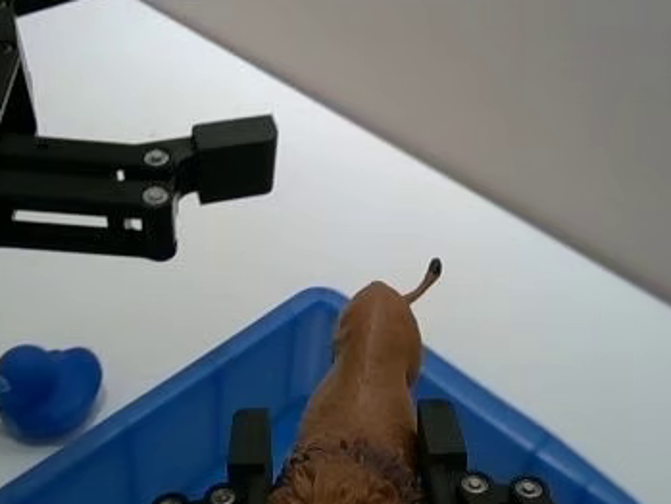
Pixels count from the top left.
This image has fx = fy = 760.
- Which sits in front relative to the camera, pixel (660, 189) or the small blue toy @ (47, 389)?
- The nearer one is the small blue toy @ (47, 389).
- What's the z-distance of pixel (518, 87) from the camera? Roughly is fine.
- About 52 centimeters.
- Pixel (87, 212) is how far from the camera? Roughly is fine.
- 15 centimeters from the camera.
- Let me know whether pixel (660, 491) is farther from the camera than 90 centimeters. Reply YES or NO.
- NO
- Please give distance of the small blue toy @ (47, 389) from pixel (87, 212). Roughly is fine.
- They're about 23 centimeters apart.
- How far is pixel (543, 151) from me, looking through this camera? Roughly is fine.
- I'd estimate 53 centimeters.
